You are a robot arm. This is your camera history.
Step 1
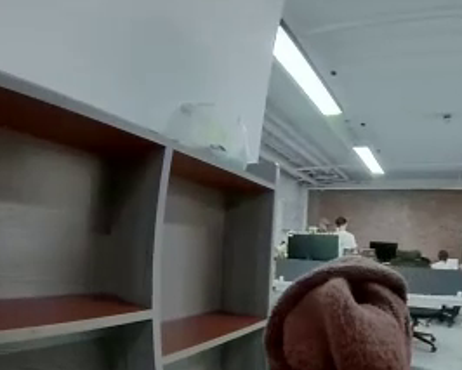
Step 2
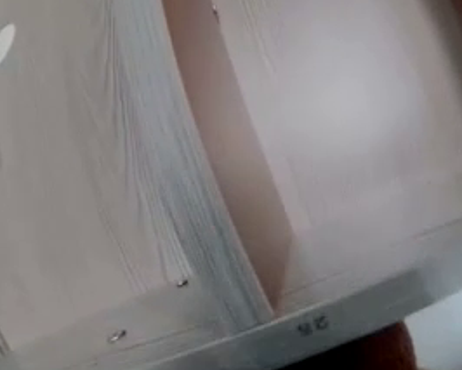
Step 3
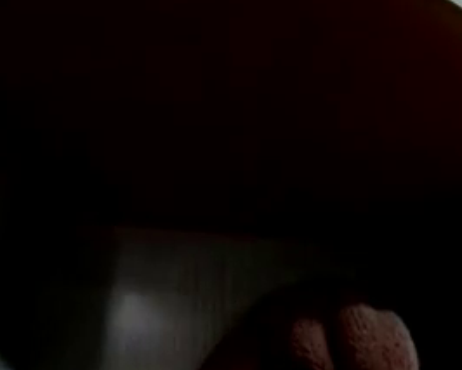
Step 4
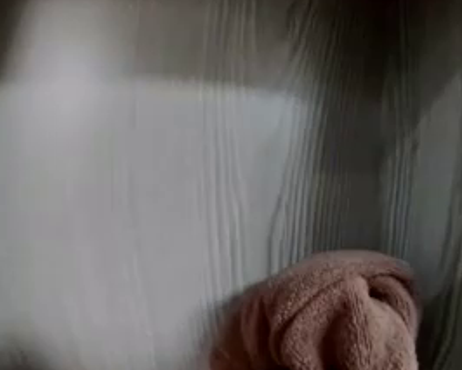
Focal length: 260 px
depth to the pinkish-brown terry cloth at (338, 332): 0.07 m
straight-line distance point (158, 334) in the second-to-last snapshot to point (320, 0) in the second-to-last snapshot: 0.14 m
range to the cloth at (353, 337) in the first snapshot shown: 0.07 m
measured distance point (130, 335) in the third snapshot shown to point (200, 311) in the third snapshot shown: 0.04 m
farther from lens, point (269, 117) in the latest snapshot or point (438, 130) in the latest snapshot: Point (269, 117) in the latest snapshot
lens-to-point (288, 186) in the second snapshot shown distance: 0.18 m
